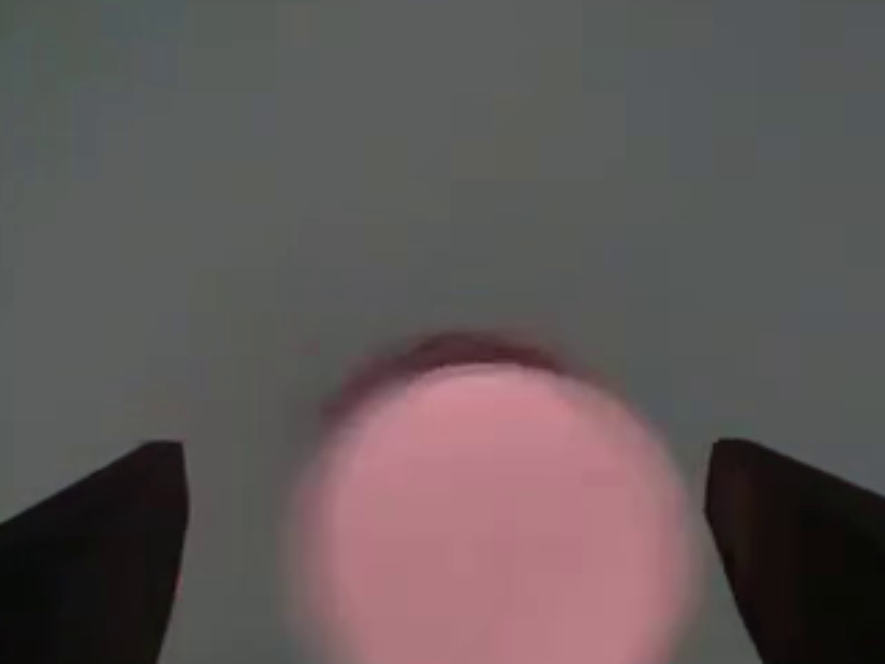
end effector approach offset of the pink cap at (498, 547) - 1.8 cm
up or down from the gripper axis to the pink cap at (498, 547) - down
